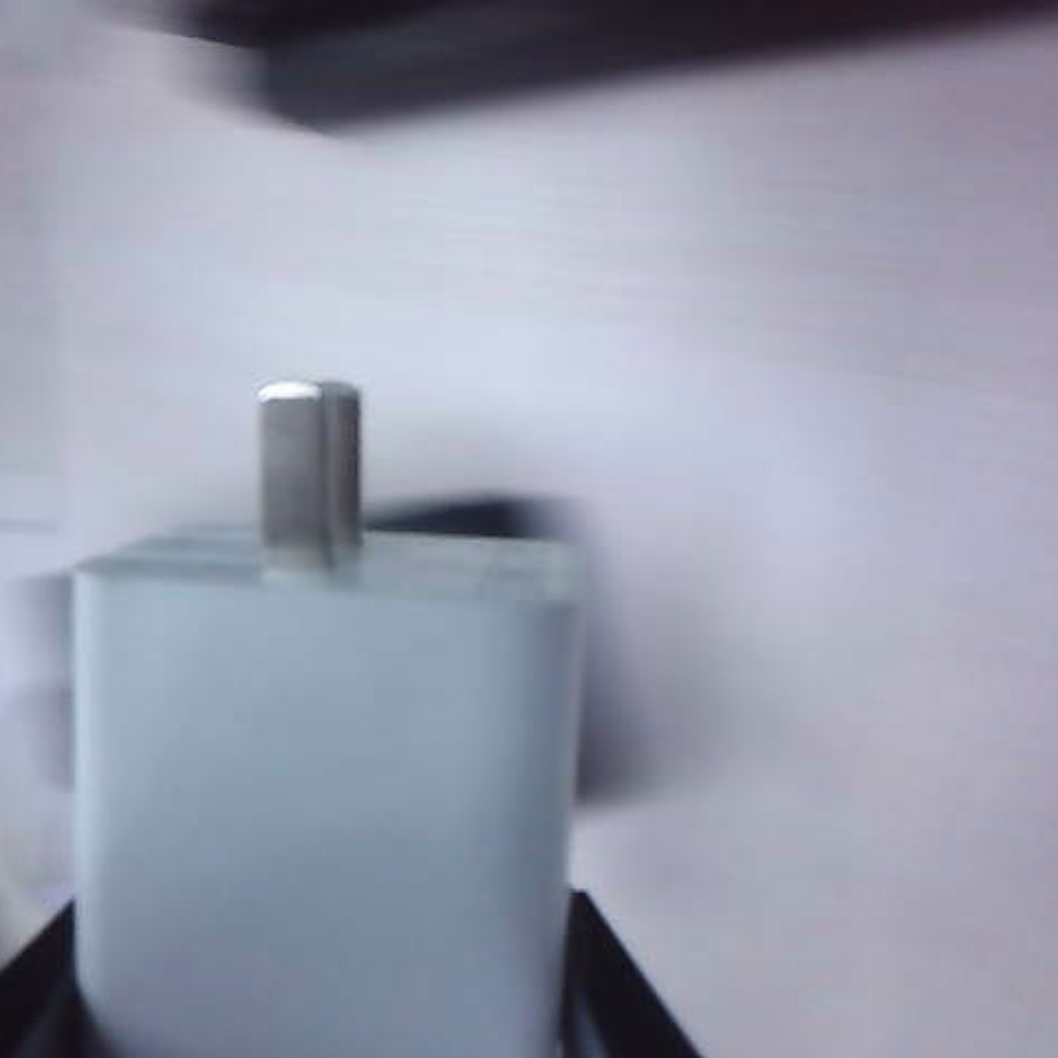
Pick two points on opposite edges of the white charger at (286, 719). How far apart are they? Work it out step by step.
True size ≈ 4.2 cm
Endpoints: (73, 719), (578, 719)
Size in pixels = 578 - 73 = 505 px
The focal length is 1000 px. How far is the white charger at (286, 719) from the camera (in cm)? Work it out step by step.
Distance = focal length * true size / size in pixels = 1000 * 4.2 / 505 = 8.3 cm
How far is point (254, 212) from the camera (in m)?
0.314
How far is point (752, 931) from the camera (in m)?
0.219
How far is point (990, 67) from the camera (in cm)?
16.2
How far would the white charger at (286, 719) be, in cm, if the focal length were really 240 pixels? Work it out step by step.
Distance = focal length * true size / size in pixels = 240 * 4.2 / 505 = 2.0 cm
